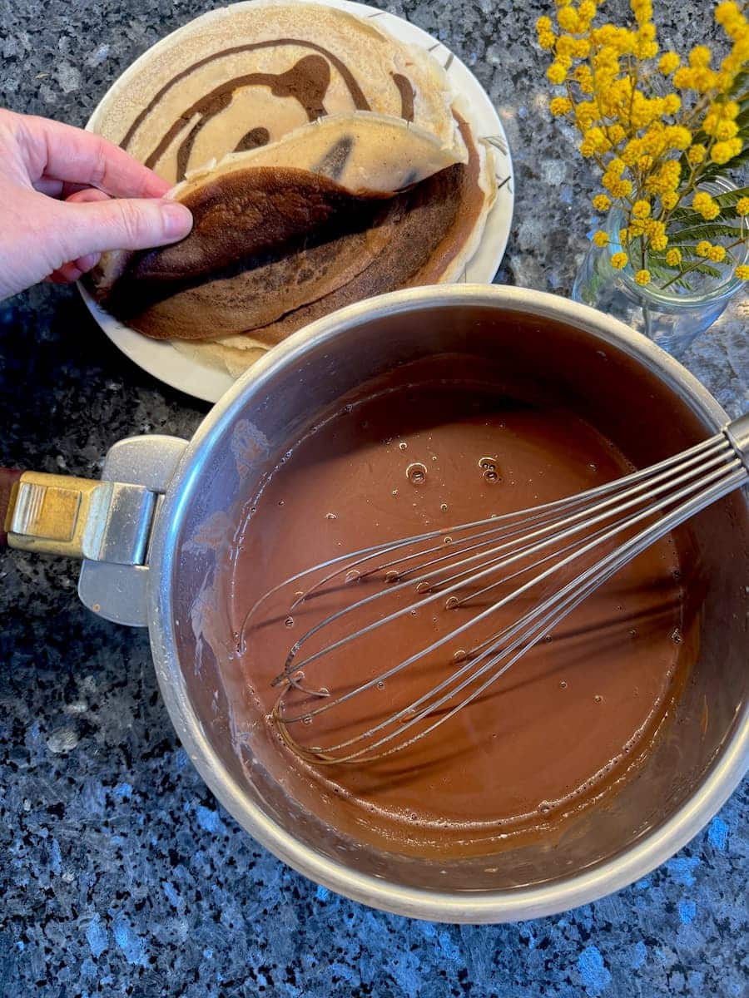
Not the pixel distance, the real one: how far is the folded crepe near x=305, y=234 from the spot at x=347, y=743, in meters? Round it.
About 0.24 m.
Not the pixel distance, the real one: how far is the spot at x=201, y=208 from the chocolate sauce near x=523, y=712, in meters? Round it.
About 0.28 m.
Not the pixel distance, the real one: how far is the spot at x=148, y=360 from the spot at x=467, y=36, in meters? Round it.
About 0.24 m.
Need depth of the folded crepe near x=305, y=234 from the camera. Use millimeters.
About 481 mm.
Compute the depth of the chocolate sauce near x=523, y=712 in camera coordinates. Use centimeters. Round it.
About 45 cm.
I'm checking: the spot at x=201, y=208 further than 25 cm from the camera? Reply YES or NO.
YES.
